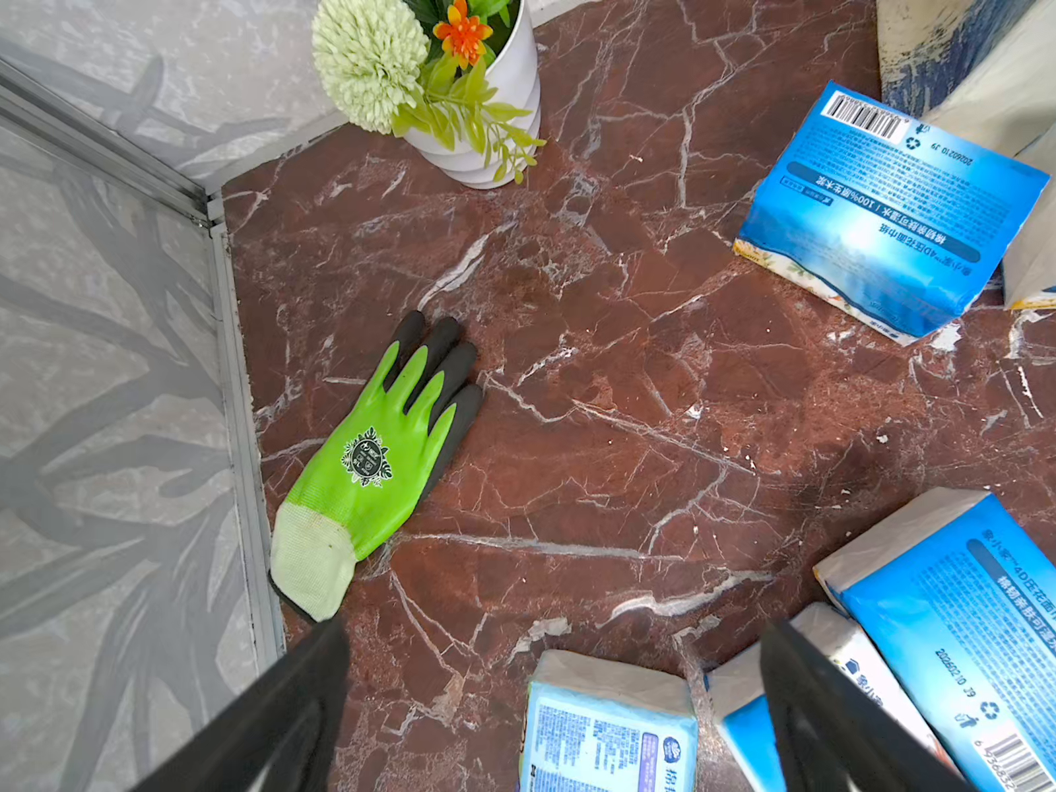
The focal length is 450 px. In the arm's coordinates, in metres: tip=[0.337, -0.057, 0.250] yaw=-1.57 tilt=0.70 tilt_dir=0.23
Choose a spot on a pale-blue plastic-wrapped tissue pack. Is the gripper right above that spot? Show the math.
Pale-blue plastic-wrapped tissue pack: pixel (611, 721)
Going straight down, the gripper lands at: (620, 536)
Error right in the image ≈ -0.006 m
Error up in the image ≈ -0.091 m
Image right, in the arm's axes = (cos(yaw), sin(yaw)) = (cos(-1.57), sin(-1.57)) = (0.001, -1.000)
Image up, in the arm's axes = (-sin(yaw), cos(yaw)) = (1.000, 0.001)
Move = error right × image right + error up × image up = -0.006 × (0.001, -1.000) + (-0.091) × (1.000, 0.001) = (-0.091, 0.006) m
Target = tip + move = (0.337, -0.057) + (-0.091, 0.006) = (0.246, -0.051) m
Length of the move = √((-0.091)² + 0.006²) = 0.091 m
Lined up (within 0.02 m)? 0.091 ≥ 0.02, so no
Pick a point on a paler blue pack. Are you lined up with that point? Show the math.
Paler blue pack: pixel (888, 212)
Going straight down, the gripper lands at: (620, 536)
Error right in the image ≈ 0.162 m
Error up in the image ≈ 0.176 m
Image right, in the arm's axes = (cos(yaw), sin(yaw)) = (cos(-1.57), sin(-1.57)) = (0.001, -1.000)
Image up, in the arm's axes = (-sin(yaw), cos(yaw)) = (1.000, 0.001)
Move = error right × image right + error up × image up = 0.162 × (0.001, -1.000) + 0.176 × (1.000, 0.001) = (0.176, -0.162) m
Target = tip + move = (0.337, -0.057) + (0.176, -0.162) = (0.513, -0.219) m
Length of the move = √(0.176² + (-0.162)²) = 0.239 m
Lined up (within 0.02 m)? 0.239 ≥ 0.02, so no
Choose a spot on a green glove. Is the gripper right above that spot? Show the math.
Green glove: pixel (378, 466)
Going straight down, the gripper lands at: (620, 536)
Error right in the image ≈ -0.189 m
Error up in the image ≈ 0.050 m
Image right, in the arm's axes = (cos(yaw), sin(yaw)) = (cos(-1.57), sin(-1.57)) = (0.001, -1.000)
Image up, in the arm's axes = (-sin(yaw), cos(yaw)) = (1.000, 0.001)
Move = error right × image right + error up × image up = -0.189 × (0.001, -1.000) + 0.050 × (1.000, 0.001) = (0.050, 0.189) m
Target = tip + move = (0.337, -0.057) + (0.050, 0.189) = (0.387, 0.132) m
Length of the move = √(0.050² + 0.189²) = 0.196 m
Lined up (within 0.02 m)? 0.196 ≥ 0.02, so no
